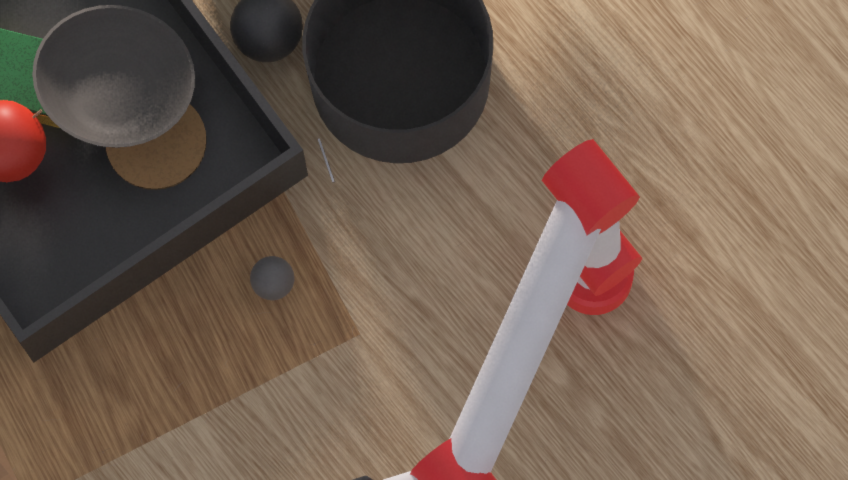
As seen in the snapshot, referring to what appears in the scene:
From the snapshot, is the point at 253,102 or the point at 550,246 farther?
the point at 253,102

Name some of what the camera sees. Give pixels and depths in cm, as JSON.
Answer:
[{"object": "ball", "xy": [266, 28], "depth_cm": 242.6}]

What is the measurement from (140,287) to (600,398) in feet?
1.392

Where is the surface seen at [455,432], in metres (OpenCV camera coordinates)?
(0.025, 0.154, 2.147)

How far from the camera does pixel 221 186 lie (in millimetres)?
2448

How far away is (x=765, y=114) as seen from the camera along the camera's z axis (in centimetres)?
246.2

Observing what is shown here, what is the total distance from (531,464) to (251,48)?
17.83 inches

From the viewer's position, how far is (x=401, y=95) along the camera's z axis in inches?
97.20

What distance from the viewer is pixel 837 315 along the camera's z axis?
2.408 meters

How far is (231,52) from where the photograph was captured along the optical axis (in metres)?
2.488

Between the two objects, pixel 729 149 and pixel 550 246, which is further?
pixel 729 149

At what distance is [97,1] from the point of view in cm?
250.1

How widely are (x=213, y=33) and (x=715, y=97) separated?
0.463m

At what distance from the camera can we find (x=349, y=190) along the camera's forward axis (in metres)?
2.448

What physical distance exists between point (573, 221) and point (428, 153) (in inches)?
14.03

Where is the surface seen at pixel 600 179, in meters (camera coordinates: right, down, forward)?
(0.138, -0.047, 2.097)

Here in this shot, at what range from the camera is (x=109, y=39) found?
8.057ft
